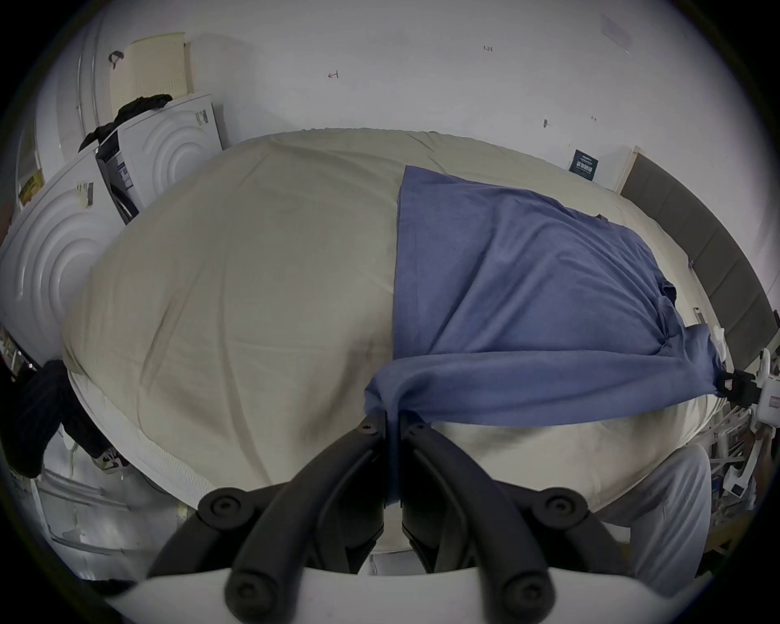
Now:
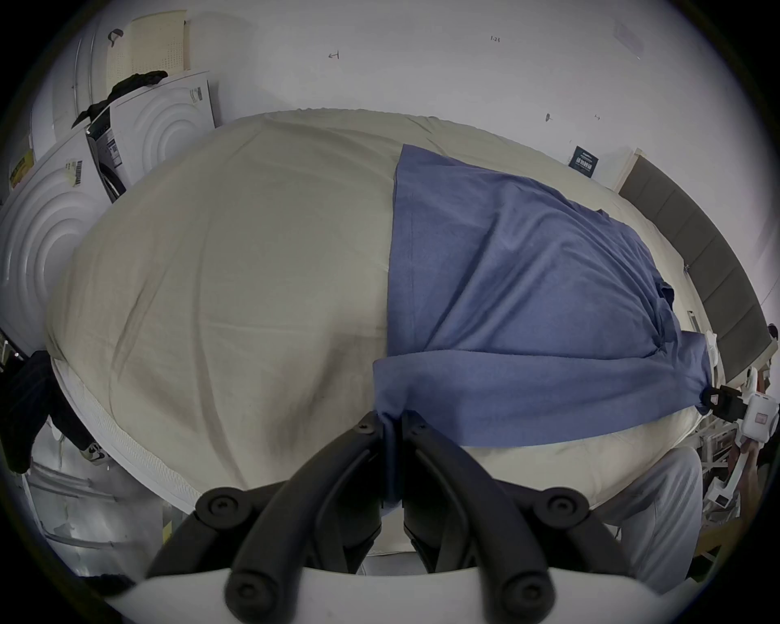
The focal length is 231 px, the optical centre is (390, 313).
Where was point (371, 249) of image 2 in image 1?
[378, 272]
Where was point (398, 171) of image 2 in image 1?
[401, 194]
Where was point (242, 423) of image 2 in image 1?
[268, 431]
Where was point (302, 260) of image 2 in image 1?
[316, 284]
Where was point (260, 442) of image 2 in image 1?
[285, 447]
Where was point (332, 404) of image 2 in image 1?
[348, 412]
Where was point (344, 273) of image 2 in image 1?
[355, 296]
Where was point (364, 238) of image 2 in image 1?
[372, 262]
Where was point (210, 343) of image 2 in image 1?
[236, 361]
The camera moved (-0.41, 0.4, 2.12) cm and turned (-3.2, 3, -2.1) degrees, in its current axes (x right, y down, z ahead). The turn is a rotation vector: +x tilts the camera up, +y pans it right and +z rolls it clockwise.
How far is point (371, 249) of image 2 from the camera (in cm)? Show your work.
Same point in image 1: (378, 272)
Lens distortion: small
Corrected for the turn = (378, 272) rotated by (3.2, -3, 2.1) degrees = (367, 258)
Parallax in y = 258 - 249 = 9 px, too small to triangulate
Depth ≈ 20.2 cm
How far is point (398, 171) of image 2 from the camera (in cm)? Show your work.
Same point in image 1: (401, 194)
Lens distortion: too large to triangulate
Depth ≈ 28.3 cm
